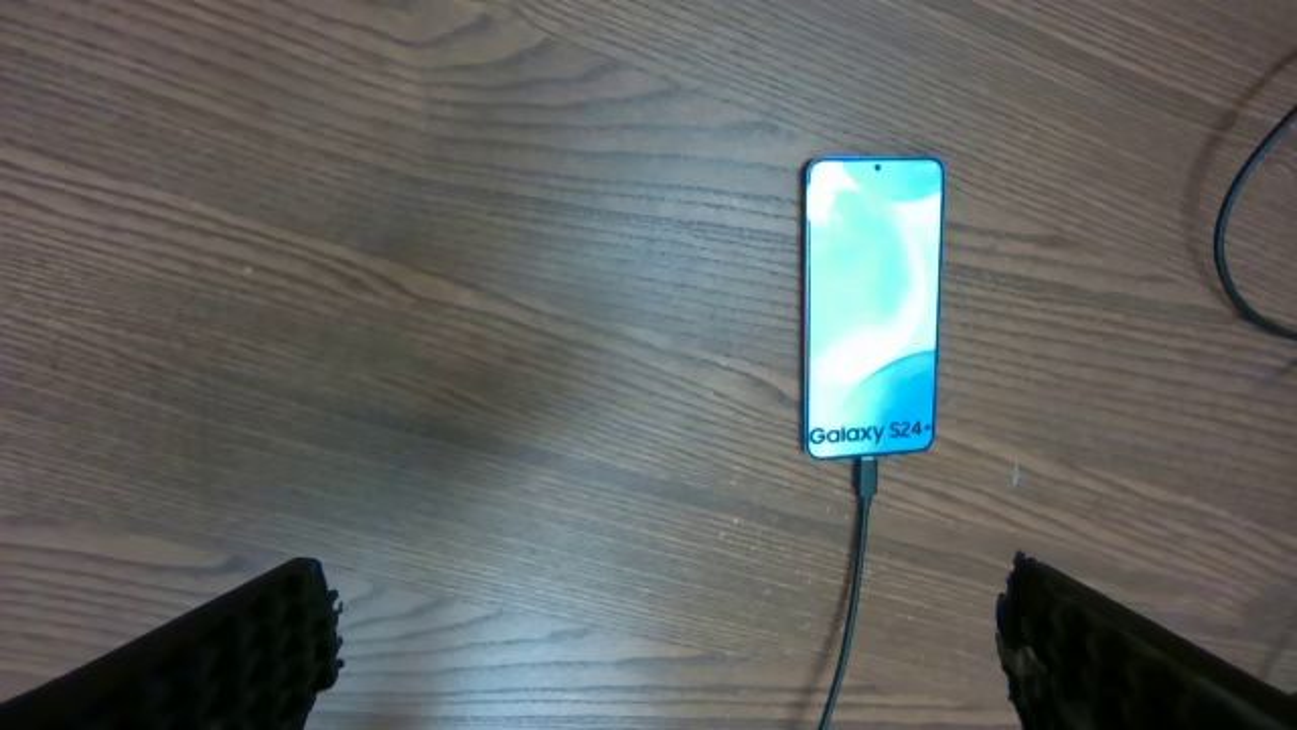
The range from the camera to the phone is 13.2 inches.
